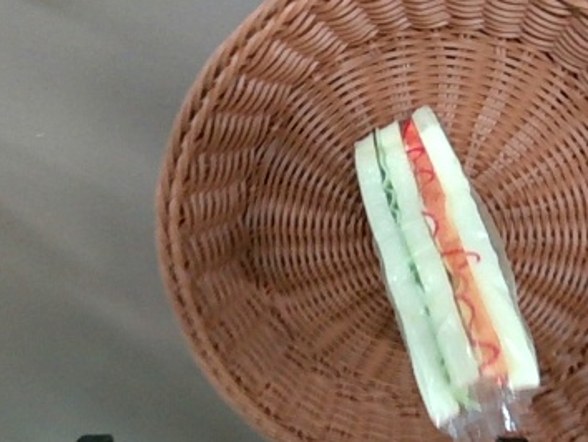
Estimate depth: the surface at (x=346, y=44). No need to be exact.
0.34 m.
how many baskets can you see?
just one
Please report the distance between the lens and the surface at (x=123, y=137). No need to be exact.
0.39 m.
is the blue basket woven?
the basket is woven, but it's reddish-brown rather than blue.
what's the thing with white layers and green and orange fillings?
it looks like a sandwich in clear plastic wrap.
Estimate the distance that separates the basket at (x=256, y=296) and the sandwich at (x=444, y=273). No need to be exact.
0.14 m.
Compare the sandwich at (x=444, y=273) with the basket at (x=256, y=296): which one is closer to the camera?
The sandwich.
